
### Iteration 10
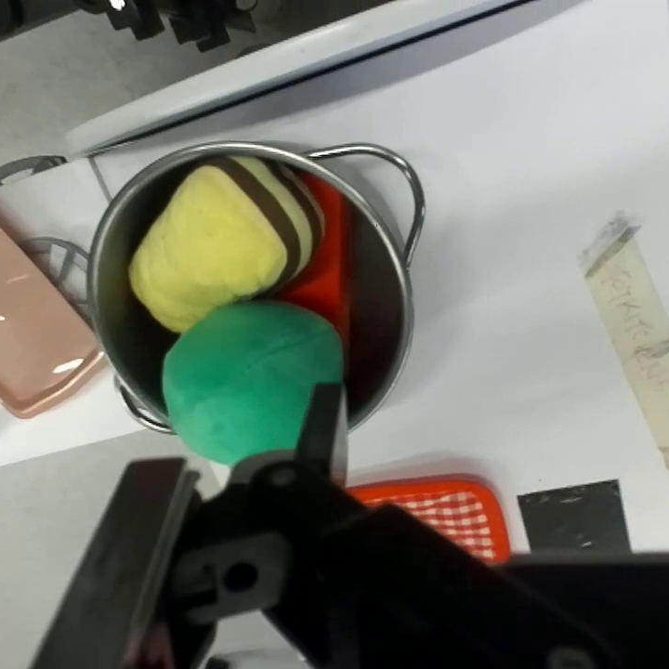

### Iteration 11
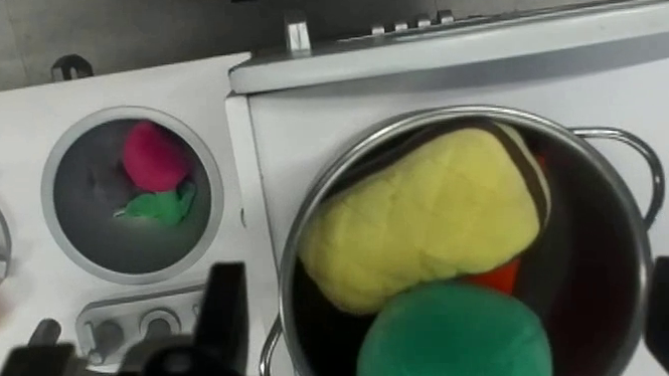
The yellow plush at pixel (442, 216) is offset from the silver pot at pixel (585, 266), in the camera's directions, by 58 mm left, 18 mm up and 38 mm back.
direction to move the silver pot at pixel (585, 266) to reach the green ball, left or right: left
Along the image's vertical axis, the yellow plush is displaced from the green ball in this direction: up.
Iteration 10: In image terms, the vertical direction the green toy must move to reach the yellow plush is up.
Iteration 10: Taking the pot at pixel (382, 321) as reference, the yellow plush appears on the left side in the photo.
